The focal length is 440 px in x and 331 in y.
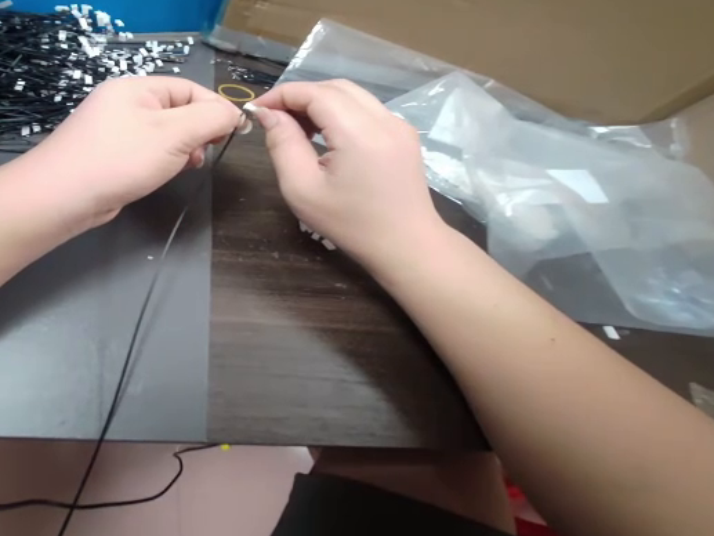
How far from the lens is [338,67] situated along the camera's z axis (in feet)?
1.30

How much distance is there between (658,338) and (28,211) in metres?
0.46

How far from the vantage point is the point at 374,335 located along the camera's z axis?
30.4 centimetres

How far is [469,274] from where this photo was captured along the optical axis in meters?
0.26

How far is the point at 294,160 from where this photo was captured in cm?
23.0

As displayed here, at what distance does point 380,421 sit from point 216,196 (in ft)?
0.65

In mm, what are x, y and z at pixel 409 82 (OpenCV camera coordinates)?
(54, -235, 433)

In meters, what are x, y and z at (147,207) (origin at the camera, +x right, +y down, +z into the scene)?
(-0.138, -0.051, 0.274)

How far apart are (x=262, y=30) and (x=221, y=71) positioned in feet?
0.21

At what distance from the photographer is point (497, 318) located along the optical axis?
0.851 ft

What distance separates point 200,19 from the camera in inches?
14.64

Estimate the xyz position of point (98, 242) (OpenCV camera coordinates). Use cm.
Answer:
(-15.7, -1.6, 24.6)

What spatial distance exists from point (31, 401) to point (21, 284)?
0.08m

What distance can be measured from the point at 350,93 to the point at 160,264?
0.17 meters

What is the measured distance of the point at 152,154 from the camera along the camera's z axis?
6.66 inches

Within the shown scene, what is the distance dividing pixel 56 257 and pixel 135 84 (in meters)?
0.15

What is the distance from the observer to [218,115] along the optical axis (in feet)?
0.64

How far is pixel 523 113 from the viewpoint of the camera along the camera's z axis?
0.47 metres
